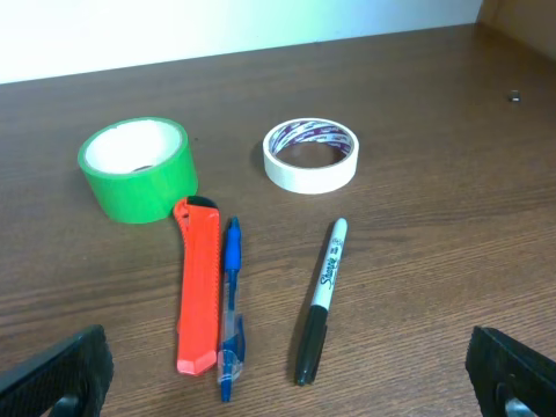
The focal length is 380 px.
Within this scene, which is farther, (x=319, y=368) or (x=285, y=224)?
(x=285, y=224)

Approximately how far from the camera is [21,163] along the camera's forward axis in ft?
1.299

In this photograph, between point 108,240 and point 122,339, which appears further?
point 108,240

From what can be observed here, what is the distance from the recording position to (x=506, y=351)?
7.8cm

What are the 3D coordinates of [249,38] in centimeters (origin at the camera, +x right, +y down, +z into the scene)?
(-4.3, -26.1, 57.8)

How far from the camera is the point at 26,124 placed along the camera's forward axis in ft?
1.492

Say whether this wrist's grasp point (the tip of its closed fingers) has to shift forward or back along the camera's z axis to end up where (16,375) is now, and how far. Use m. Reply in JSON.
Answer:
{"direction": "back", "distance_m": 0.027}

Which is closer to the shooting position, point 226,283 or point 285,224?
point 226,283

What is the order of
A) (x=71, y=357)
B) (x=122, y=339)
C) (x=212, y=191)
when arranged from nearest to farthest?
1. (x=71, y=357)
2. (x=122, y=339)
3. (x=212, y=191)

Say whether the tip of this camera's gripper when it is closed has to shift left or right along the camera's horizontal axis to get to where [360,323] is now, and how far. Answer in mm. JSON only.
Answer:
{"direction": "right", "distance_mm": 52}

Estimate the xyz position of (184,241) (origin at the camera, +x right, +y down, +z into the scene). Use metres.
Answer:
(-0.072, 0.025, 0.293)

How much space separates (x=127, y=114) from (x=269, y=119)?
17.4cm

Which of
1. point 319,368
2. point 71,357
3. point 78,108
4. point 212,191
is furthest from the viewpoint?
point 78,108

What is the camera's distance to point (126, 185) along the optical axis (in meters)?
0.296

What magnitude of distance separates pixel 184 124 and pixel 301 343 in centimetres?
29.9

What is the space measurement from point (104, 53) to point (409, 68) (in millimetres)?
436

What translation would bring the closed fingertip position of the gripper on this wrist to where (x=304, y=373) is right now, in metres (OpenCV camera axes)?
(0.012, 0.062, 0.124)

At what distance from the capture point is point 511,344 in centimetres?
7.9

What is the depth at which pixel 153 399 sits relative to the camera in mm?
221

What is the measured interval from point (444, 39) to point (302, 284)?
52.8 cm

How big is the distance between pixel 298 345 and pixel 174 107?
343mm

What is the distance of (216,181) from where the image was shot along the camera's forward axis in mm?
362

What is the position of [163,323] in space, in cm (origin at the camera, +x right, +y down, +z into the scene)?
(-7.7, 7.8, 25.6)

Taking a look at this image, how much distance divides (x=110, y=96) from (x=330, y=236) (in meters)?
0.365

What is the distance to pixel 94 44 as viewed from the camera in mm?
533

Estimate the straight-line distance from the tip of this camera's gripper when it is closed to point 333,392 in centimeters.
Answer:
14.6

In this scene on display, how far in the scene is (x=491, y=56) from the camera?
54.8cm
